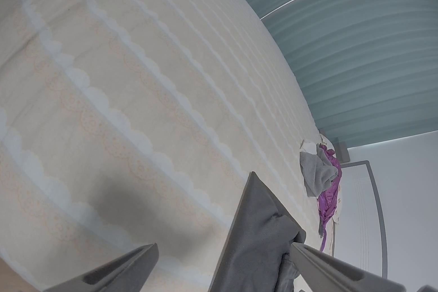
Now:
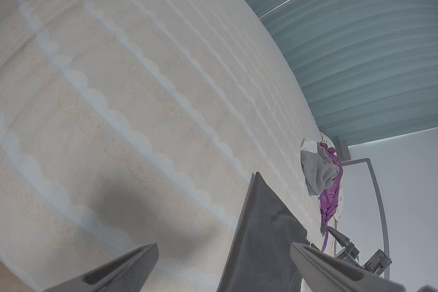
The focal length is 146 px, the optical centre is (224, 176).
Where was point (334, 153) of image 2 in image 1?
[333, 155]
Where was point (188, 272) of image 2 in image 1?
[186, 270]
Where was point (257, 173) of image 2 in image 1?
[253, 172]
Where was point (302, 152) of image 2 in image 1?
[301, 153]
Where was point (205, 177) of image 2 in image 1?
[204, 177]
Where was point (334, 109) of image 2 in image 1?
[334, 112]
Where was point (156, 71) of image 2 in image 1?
[158, 71]
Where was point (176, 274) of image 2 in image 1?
[174, 272]
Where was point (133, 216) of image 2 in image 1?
[132, 213]
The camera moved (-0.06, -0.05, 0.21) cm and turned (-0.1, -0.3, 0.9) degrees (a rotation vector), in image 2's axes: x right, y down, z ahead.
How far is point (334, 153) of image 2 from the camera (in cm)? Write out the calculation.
Match in image 1: (333, 155)
Lens distortion: too large to triangulate
Depth by eye ≈ 58.0 cm
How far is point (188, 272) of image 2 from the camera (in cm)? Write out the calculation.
Match in image 1: (186, 270)
Lens distortion: too large to triangulate
Depth by eye ≈ 12.9 cm
